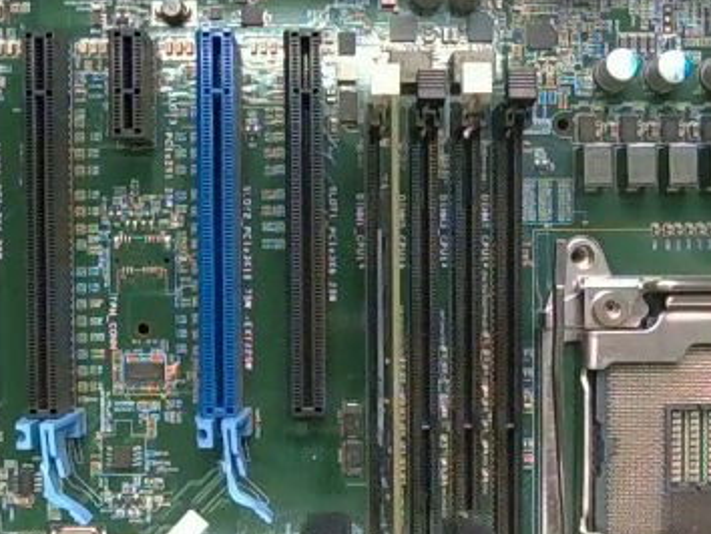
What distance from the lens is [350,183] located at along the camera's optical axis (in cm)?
19.4

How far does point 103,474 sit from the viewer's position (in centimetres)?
19.2

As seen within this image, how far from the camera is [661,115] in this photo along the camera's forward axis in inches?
7.73

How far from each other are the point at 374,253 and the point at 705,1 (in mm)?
104

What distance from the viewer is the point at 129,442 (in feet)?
0.630

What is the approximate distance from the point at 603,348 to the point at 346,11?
10.3 centimetres

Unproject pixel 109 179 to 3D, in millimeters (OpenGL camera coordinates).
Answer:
(-60, 21, -192)

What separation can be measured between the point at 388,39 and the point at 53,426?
0.121 metres

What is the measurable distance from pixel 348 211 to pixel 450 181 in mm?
26

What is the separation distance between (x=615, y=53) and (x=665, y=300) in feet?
0.200

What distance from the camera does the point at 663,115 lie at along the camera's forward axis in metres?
0.196

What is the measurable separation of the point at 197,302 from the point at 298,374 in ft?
0.099

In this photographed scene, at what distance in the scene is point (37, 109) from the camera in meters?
0.185

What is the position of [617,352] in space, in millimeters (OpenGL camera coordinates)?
(63, -21, -191)

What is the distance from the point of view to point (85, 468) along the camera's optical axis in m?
0.192

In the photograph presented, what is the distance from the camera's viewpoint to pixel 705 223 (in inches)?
7.74

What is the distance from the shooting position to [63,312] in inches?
7.44

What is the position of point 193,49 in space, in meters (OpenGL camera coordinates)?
(-0.039, 0.053, -0.193)
